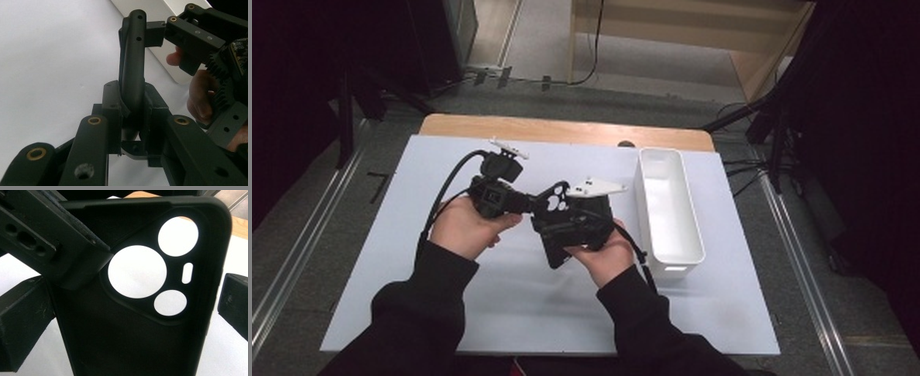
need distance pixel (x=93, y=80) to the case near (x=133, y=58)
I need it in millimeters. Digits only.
185
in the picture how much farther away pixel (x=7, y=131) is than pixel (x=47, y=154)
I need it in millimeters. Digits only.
151
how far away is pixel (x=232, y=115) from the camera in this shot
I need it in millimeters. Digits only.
122
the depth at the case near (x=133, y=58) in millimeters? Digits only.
102
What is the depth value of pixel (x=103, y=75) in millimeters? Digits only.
289
